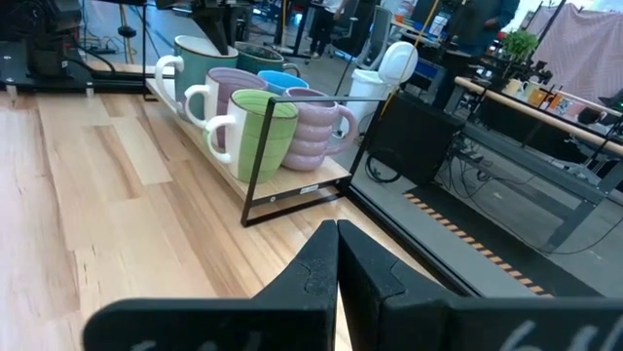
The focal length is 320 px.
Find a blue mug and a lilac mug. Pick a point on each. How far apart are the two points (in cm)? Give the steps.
Blue mug: pixel (279, 81), depth ≈ 52.5 cm
Lilac mug: pixel (226, 79), depth ≈ 44.5 cm
Gap across the image ≈ 7.2 cm
Depth gap = 52.5 - 44.5 = 8.0 cm
Total distance = sqrt(gap across the image^2 + depth gap^2) = sqrt(7.2^2 + 8.0^2) = 10.8 cm
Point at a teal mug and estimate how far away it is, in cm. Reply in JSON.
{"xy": [198, 57], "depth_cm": 46.3}
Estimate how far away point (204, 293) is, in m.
0.320
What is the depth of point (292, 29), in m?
4.339
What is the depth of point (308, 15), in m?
4.258
